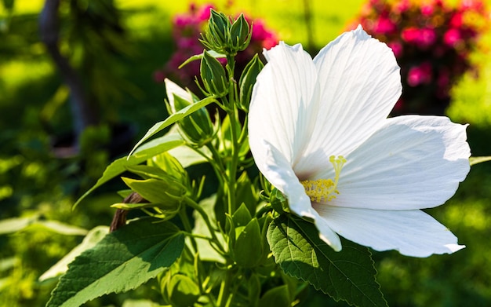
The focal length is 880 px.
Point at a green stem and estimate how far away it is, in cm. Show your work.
Pixel: (206, 222)
Endpoints: (187, 196), (224, 252)
Size in the image = √((224 − 187)² + (252 − 196)²) = 67 px
True size ≈ 4.2 cm
Depth = focal length × true size / size in the image = 880 × 4.2 / 67 = 55.2 cm
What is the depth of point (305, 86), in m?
0.49
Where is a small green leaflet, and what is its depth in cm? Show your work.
Pixel: (136, 158)
Endpoints: (74, 205), (178, 134)
Size in the image = √((178 − 74)² + (205 − 134)²) = 126 px
True size ≈ 7.7 cm
Depth = focal length × true size / size in the image = 880 × 7.7 / 126 = 53.8 cm
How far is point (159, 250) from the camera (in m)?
0.55
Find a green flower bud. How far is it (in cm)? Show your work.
Pixel: (194, 120)
Endpoints: (166, 79), (206, 142)
Size in the image = √((206 − 166)² + (142 − 79)²) = 75 px
True size ≈ 4.6 cm
Depth = focal length × true size / size in the image = 880 × 4.6 / 75 = 54.0 cm
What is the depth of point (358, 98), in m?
0.52
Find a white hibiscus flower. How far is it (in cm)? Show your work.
Pixel: (355, 146)
Endpoints: (264, 52), (454, 250)
Size in the image = √((454 − 264)² + (250 − 52)²) = 274 px
True size ≈ 15.8 cm
Depth = focal length × true size / size in the image = 880 × 15.8 / 274 = 50.7 cm
